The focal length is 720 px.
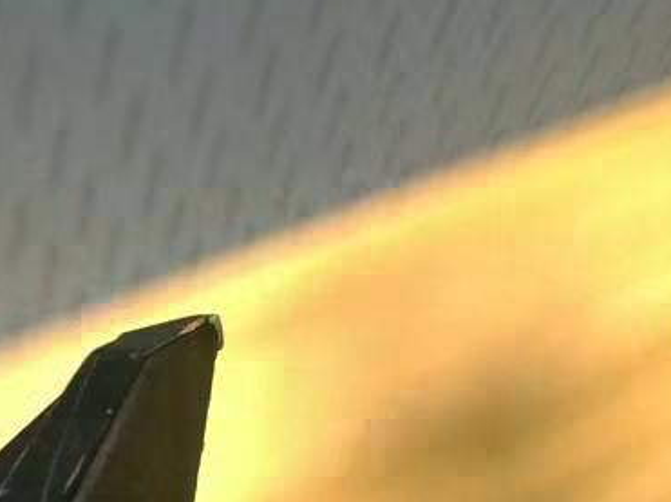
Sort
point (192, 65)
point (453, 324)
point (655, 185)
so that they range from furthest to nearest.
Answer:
point (655, 185) > point (453, 324) > point (192, 65)

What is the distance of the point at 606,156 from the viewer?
31.6 cm

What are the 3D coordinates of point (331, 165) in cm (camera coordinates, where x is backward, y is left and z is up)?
(-28.2, 0.1, 3.3)

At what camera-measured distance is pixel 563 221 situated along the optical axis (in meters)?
0.295

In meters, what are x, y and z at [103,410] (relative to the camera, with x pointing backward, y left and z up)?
(-0.074, 0.023, -0.016)

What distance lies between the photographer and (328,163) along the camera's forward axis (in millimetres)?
281

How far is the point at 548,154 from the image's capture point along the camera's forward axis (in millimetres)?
320

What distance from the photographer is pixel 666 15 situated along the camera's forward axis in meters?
0.296

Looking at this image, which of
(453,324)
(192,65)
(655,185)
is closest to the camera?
(192,65)

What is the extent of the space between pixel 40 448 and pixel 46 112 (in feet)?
0.571

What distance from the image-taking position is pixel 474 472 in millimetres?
230

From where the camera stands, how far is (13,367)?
27.9cm

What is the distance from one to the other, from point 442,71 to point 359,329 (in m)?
0.103

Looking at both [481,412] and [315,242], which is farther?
[315,242]

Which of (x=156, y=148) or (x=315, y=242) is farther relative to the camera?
(x=315, y=242)

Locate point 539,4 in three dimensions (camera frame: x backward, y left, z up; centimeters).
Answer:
(-26.6, -7.7, 9.3)

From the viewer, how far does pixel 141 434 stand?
76 mm

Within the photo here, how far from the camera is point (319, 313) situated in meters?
0.278

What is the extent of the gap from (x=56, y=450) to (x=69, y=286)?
0.709 ft

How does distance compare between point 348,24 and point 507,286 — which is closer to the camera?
point 348,24

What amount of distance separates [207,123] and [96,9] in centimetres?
5.2

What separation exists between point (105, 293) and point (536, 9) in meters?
0.197

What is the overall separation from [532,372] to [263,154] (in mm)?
126
